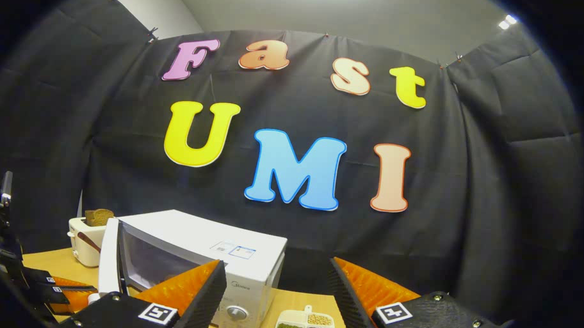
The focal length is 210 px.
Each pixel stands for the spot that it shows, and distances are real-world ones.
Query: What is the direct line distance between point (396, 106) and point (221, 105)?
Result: 73.6 cm.
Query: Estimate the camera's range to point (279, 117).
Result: 77.2 cm.
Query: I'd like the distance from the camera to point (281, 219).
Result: 71.2 cm.
